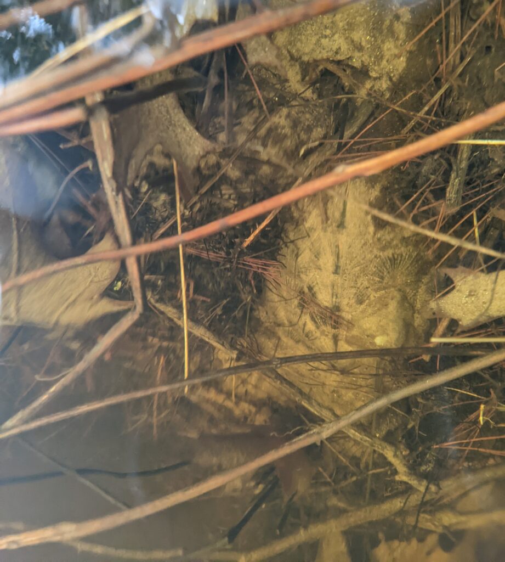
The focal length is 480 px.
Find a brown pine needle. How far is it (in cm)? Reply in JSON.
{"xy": [182, 271], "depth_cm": 19.0}
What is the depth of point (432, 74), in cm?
17.0
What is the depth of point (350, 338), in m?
0.202
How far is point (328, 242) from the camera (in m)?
0.190
